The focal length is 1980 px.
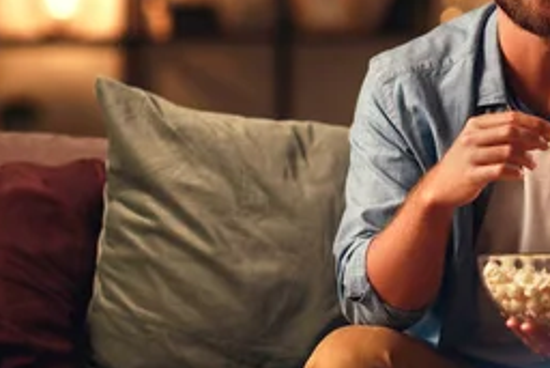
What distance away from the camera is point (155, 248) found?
122 inches

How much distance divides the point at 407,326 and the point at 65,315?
718mm

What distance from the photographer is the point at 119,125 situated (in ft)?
10.4

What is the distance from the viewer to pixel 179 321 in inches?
120

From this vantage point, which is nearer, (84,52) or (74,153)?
(74,153)

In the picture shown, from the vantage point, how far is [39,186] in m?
3.15

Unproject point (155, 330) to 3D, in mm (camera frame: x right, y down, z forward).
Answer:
(-182, 223, 3039)

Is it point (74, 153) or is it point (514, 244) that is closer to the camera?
point (514, 244)

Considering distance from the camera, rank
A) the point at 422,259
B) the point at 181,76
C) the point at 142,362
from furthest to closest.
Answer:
the point at 181,76, the point at 142,362, the point at 422,259

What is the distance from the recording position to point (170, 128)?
10.5 ft

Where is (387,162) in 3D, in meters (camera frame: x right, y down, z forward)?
(0.15, -0.03, 2.67)

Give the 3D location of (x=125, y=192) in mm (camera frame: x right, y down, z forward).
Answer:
(-235, 14, 3143)

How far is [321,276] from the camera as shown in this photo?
3047 millimetres

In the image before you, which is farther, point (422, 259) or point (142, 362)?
point (142, 362)

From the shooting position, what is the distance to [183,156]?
10.4 ft

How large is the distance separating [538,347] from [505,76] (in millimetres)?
580

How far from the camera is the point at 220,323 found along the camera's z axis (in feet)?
9.95

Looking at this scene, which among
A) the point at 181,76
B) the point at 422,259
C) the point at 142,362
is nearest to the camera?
the point at 422,259

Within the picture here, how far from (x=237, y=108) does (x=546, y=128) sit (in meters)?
4.57

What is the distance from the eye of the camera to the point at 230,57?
22.1 ft

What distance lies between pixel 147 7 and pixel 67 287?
363cm

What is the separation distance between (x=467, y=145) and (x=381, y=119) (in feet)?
1.52

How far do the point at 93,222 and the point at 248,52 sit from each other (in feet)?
11.8
